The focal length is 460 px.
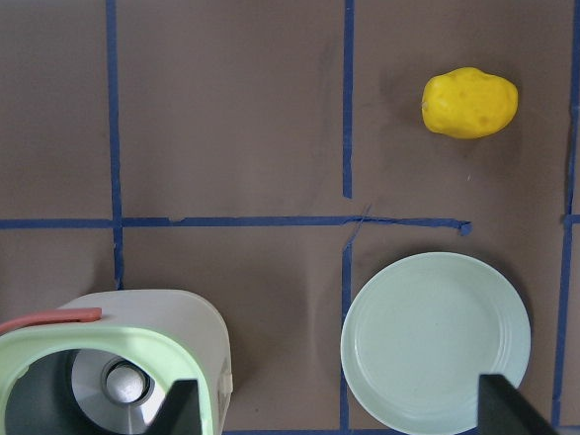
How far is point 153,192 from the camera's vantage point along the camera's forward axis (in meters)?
0.473

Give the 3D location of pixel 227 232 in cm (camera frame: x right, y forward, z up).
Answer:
(-6.4, 47.5, -1.6)

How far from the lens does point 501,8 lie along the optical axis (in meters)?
0.444

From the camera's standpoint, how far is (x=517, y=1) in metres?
0.443

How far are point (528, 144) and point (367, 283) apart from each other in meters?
0.217

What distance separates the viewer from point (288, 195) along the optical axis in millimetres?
469

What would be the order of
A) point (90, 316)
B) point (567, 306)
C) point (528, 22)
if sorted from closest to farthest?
point (90, 316), point (528, 22), point (567, 306)

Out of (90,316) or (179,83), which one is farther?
(179,83)

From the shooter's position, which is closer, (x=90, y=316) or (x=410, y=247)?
(x=90, y=316)

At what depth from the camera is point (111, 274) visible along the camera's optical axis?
18.99 inches

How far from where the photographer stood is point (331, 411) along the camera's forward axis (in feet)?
1.613

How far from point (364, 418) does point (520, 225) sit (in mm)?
264

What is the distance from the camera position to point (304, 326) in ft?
1.585

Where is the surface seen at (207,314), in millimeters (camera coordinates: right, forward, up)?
(-76, 428, -91)

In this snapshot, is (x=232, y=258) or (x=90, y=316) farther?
(x=232, y=258)

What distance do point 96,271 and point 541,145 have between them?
0.477m

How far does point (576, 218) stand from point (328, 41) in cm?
31.4

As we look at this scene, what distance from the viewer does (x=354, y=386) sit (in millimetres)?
464

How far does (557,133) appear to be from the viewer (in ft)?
1.492

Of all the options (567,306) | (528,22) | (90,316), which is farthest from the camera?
(567,306)

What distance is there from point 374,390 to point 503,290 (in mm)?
168

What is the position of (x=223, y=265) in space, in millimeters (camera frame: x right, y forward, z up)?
(-69, 478, -50)

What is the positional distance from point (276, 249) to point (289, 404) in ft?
0.556
